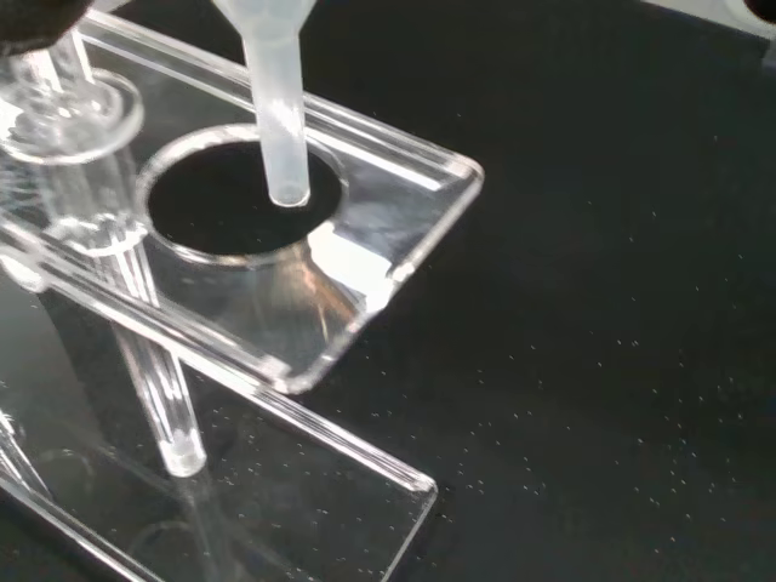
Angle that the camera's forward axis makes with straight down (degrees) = 41
